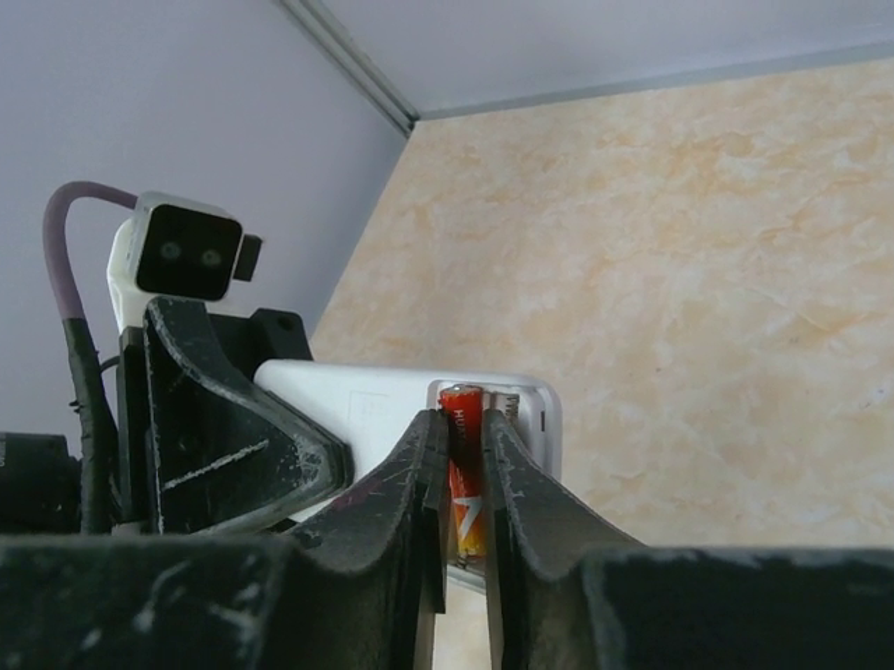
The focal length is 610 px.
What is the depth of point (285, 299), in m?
0.802
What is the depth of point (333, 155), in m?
0.830
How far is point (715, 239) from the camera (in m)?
0.511
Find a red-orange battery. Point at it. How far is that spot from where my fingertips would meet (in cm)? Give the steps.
Where the fingertips would meet: pixel (463, 422), depth ≈ 14.9 cm
Red-orange battery: pixel (460, 401), depth ≈ 14.4 cm
Ahead = object depth - fingertip depth = 14.4 - 14.9 = -0.5 cm
Right of the fingertips ≈ -0.1 cm
Down from the fingertips ≈ -0.6 cm
Straight-line distance = √(ahead² + right² + down²) = √((-0.5)² + (-0.1)² + (-0.6)²) = 0.8 cm
